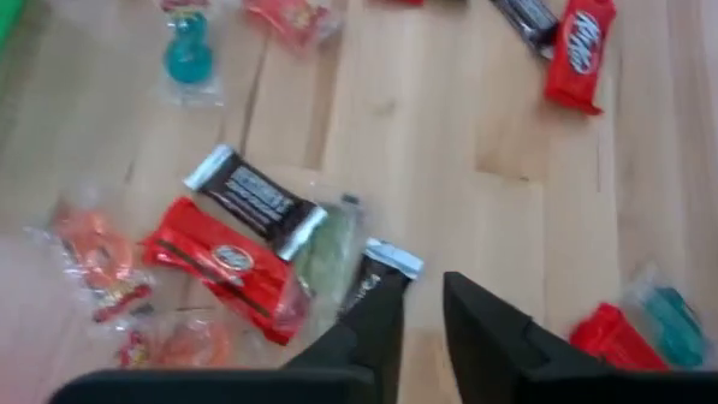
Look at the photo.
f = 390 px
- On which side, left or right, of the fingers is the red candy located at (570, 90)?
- Right, judging by the image.
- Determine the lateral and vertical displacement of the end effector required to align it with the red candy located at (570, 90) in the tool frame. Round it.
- Move 10 centimetres right and 5 centimetres up.
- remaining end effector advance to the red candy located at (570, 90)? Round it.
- Something like 15 centimetres.
